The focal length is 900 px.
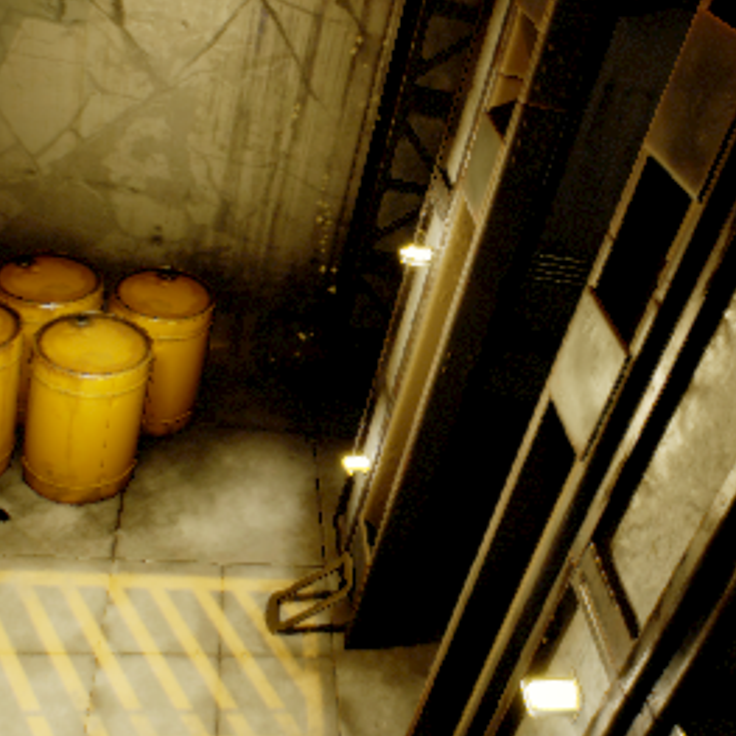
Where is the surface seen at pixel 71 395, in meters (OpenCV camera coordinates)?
(-1.96, 0.15, 6.31)

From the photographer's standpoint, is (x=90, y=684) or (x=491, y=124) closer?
(x=491, y=124)

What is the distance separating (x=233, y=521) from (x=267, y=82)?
3.50 m

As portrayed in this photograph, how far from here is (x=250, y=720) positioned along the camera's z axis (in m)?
5.87

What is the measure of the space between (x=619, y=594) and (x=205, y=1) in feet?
18.6

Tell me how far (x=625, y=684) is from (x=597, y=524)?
508 millimetres

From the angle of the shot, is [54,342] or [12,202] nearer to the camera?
[54,342]

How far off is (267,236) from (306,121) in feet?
3.79

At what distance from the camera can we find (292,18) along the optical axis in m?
6.94

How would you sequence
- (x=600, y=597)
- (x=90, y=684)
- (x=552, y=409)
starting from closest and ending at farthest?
(x=600, y=597)
(x=552, y=409)
(x=90, y=684)

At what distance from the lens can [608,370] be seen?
118 inches

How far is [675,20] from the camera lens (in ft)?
23.7

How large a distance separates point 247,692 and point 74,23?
195 inches

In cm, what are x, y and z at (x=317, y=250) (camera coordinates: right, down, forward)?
(-43, -112, 826)

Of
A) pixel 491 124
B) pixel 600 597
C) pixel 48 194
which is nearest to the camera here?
pixel 600 597

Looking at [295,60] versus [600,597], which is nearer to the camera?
[600,597]

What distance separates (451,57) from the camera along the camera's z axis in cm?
672

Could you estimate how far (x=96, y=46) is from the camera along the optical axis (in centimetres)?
696

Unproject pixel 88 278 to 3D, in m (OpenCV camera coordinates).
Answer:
(-2.14, -0.74, 7.18)

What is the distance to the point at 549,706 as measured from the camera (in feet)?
10.4

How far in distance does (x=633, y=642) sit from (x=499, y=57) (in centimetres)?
307

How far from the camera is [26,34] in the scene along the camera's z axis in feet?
22.5

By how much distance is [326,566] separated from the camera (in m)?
6.52
